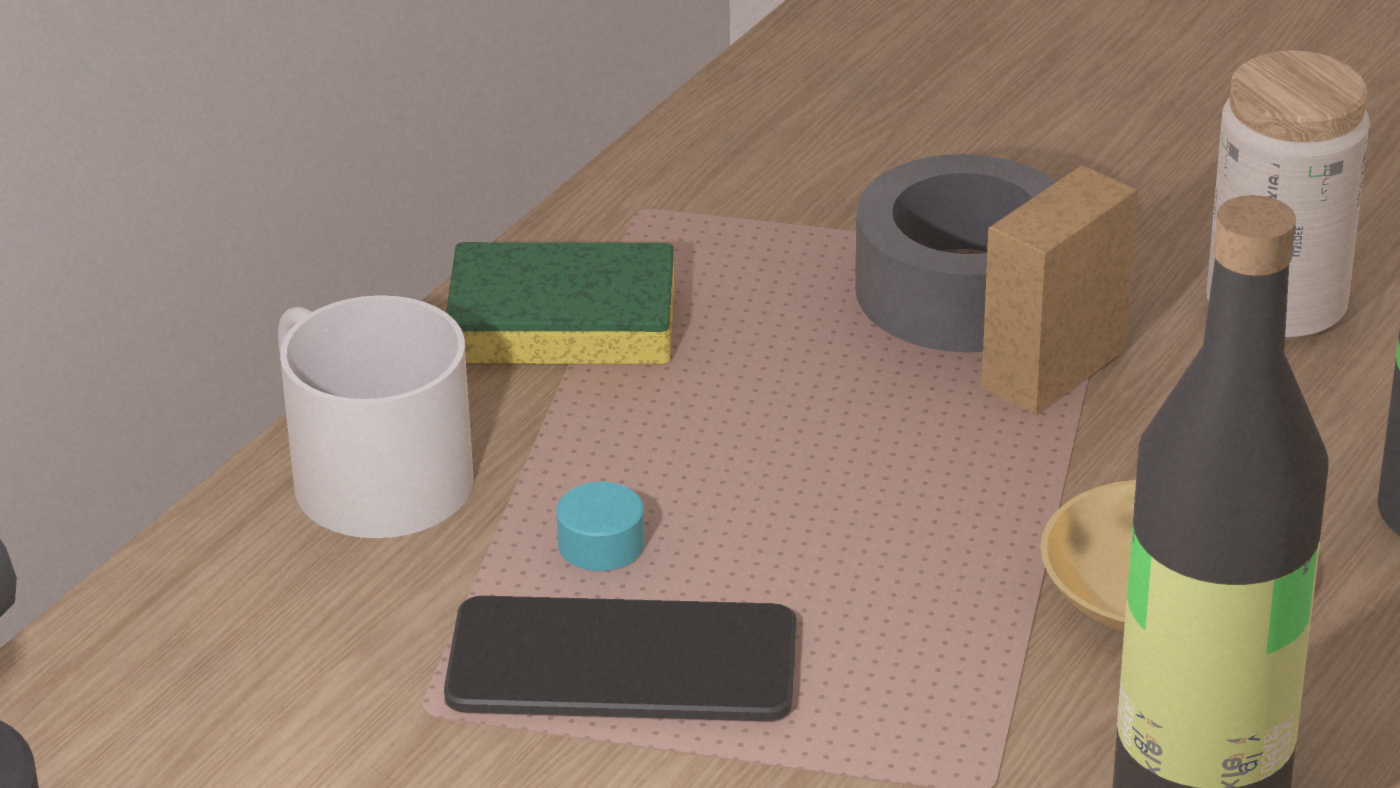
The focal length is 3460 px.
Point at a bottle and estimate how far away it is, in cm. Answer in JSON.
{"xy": [1225, 538], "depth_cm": 136.7}
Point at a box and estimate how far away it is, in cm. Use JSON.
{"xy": [1058, 289], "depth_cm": 168.7}
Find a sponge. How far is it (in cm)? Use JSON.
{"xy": [563, 302], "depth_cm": 175.9}
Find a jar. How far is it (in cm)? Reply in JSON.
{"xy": [1302, 165], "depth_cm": 170.3}
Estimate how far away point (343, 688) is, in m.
1.565
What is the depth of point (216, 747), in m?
1.534
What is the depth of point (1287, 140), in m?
1.700
